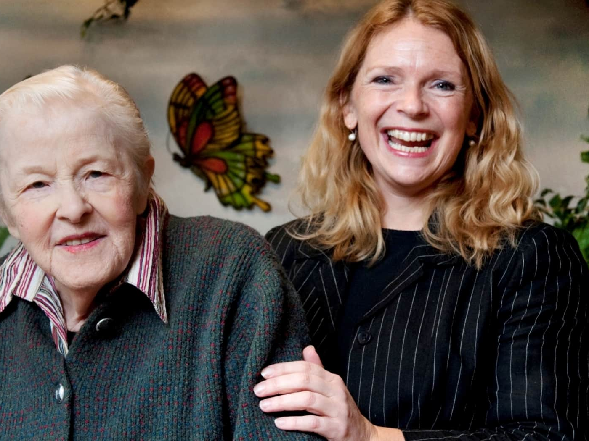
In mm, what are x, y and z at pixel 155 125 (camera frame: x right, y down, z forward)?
(-541, -371, 3313)

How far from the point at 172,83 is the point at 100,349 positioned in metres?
2.06

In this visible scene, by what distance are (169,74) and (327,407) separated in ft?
7.10

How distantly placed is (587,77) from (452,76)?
1.87 metres

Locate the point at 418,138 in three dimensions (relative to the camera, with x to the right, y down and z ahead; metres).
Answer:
(0.25, -0.17, 1.77)

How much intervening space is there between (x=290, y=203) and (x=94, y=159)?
188cm

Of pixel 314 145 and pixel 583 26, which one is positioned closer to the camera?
pixel 314 145

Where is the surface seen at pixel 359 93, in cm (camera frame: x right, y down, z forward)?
(14, -28, 187)

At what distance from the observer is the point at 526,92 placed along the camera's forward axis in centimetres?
342

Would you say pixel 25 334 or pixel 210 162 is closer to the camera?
pixel 25 334

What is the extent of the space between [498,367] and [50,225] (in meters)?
0.88

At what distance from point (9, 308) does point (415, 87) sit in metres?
0.90

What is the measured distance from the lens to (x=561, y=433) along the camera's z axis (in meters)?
1.59

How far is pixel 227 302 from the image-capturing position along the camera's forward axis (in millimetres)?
1368

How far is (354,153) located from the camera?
2.02m

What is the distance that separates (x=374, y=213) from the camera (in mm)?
1903

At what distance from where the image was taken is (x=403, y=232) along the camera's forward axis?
188 cm

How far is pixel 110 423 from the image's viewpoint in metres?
1.35

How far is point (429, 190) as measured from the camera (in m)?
1.88

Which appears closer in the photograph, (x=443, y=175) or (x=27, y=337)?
(x=27, y=337)

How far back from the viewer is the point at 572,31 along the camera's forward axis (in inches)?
135

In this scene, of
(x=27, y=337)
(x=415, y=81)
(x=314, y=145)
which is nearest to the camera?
(x=27, y=337)

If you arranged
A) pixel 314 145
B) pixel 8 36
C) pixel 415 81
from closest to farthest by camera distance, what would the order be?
1. pixel 415 81
2. pixel 314 145
3. pixel 8 36
